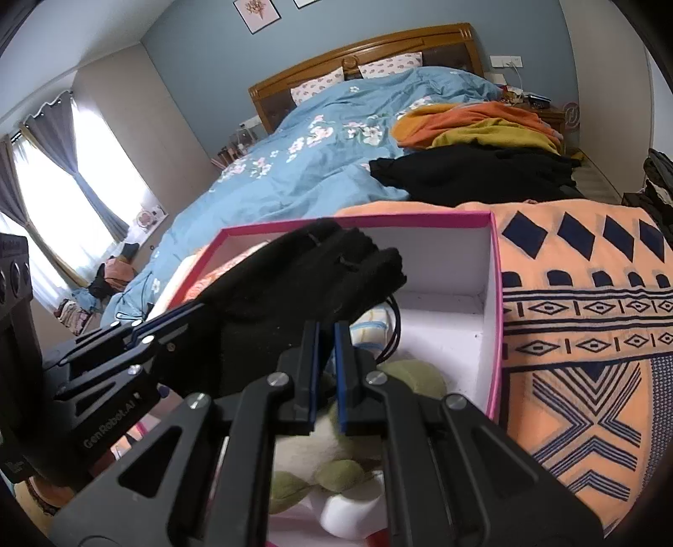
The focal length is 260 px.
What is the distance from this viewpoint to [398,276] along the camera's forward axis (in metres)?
0.148

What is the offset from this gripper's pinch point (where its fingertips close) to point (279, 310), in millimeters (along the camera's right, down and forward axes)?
(-29, -9, 19)

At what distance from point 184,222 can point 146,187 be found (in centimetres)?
145.0

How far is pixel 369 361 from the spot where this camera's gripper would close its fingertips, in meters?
0.041

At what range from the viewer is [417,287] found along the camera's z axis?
25.0cm

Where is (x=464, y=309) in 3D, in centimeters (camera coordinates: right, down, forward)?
(13.4, 4.4, 22.2)

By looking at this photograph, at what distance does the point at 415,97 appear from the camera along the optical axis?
102.8 centimetres

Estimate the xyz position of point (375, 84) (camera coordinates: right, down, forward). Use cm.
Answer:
(27.8, -100.0, 117.9)

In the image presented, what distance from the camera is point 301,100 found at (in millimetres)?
1591

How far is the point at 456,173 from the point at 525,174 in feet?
0.545

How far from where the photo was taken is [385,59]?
1251mm

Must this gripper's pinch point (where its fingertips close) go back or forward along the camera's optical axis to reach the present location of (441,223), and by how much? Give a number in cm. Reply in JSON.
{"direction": "forward", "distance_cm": 4.8}

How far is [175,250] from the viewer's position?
0.829 metres

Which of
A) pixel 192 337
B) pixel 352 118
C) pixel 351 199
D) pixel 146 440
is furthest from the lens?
pixel 352 118

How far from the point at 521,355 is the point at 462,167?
0.461 m

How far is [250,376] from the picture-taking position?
0.444 ft

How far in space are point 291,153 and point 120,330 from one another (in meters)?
1.075

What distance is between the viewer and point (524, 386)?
0.151 metres

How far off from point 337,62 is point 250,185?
4.355 ft

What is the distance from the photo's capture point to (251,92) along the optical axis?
5.892 feet

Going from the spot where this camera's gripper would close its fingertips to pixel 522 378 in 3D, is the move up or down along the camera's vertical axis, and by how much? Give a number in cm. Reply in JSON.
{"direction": "down", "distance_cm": 6.1}

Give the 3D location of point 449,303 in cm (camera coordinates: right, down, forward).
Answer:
(12.2, 3.9, 23.4)

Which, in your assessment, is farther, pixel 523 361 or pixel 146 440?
pixel 523 361

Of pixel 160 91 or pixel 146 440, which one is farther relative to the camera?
pixel 160 91

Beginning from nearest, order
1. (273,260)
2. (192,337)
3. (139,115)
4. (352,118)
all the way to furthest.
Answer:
(192,337)
(273,260)
(352,118)
(139,115)

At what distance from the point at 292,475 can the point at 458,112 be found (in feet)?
2.716

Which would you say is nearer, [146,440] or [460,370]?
[146,440]
